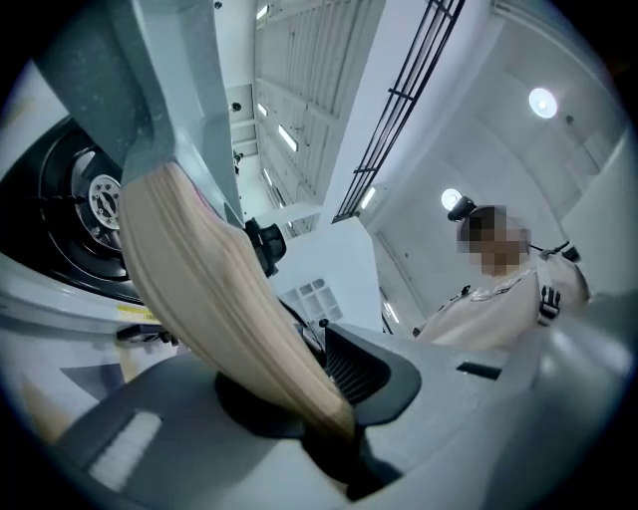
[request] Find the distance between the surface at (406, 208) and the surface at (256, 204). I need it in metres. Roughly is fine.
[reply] 5.55 metres
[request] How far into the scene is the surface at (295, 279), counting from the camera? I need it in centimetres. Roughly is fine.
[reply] 306 centimetres
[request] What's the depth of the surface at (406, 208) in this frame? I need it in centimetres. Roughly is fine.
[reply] 441 centimetres
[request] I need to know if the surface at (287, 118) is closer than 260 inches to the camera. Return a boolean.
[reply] true
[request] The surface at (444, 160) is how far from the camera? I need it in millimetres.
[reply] 2560 millimetres
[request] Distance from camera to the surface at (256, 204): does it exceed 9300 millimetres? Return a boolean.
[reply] false
